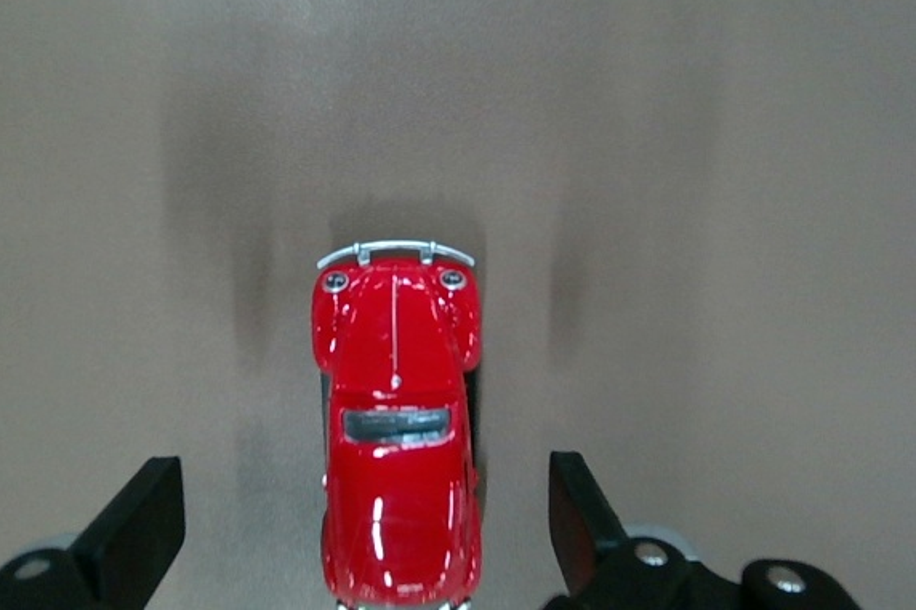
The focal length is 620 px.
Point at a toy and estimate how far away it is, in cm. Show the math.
Pixel: (394, 418)
Edge pixels: (324, 425), (471, 425)
Apparent size = 471 - 324 = 147 px
Actual size ≈ 3.8 cm
Depth = focal length * actual size / apparent size = 620 * 3.8 / 147 = 16.0 cm
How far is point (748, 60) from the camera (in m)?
0.174
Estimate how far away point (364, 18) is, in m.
0.172
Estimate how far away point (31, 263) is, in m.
0.180
